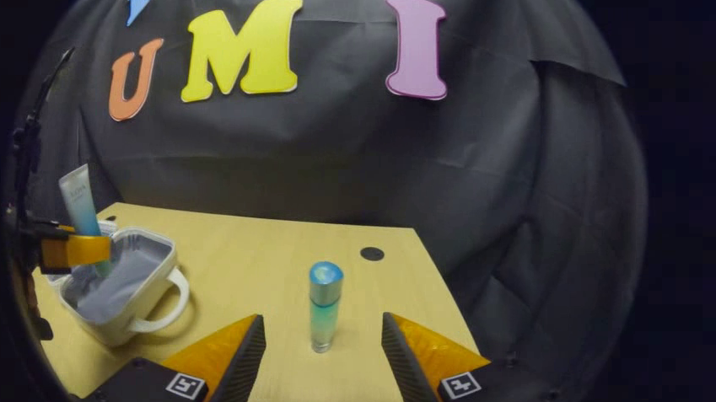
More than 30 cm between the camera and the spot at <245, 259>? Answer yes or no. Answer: yes
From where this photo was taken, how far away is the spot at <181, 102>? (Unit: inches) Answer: 25.5 in
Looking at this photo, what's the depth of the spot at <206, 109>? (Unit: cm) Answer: 66.2 cm
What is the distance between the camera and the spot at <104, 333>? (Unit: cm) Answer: 20.9 cm
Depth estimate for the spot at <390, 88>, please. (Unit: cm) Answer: 66.2 cm
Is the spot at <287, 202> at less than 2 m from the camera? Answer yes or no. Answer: yes
